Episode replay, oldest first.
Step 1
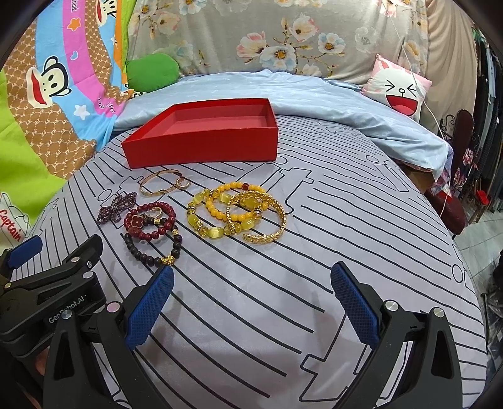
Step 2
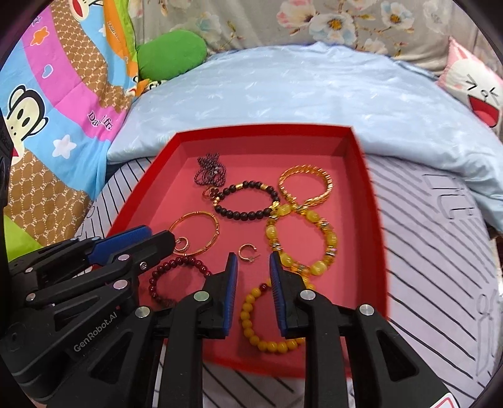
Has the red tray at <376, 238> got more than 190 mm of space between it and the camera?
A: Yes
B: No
B: No
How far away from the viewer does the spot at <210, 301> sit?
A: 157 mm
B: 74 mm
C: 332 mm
B: 74 mm
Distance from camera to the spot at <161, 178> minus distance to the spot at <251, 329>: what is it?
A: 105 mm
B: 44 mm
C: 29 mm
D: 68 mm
A: 105 mm
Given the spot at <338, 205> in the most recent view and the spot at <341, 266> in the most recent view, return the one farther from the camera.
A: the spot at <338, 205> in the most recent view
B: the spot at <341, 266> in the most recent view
A: the spot at <338, 205> in the most recent view
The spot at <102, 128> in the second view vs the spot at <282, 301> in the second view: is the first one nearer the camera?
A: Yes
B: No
B: No
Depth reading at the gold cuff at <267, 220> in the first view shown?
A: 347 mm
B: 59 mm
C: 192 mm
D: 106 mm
C: 192 mm
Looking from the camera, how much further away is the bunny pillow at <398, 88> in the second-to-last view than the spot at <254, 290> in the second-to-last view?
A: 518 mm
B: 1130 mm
A: 518 mm
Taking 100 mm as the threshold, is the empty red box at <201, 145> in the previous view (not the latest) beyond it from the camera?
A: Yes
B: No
A: Yes
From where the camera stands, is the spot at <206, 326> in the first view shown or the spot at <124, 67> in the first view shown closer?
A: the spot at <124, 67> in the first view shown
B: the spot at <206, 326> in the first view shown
B: the spot at <206, 326> in the first view shown
